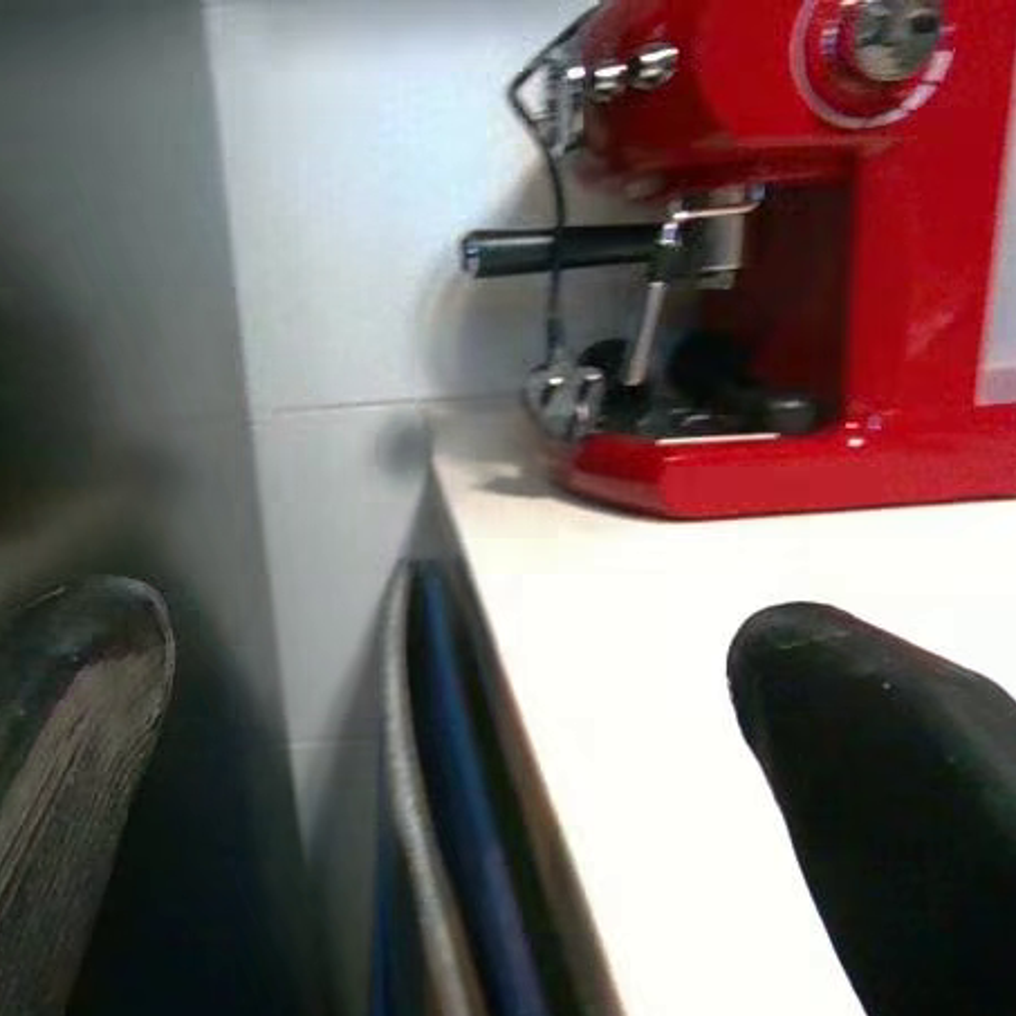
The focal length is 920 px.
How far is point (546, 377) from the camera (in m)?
0.509
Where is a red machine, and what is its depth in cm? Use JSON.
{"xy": [810, 135], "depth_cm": 43.2}
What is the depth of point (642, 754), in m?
0.247
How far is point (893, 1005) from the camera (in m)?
0.075
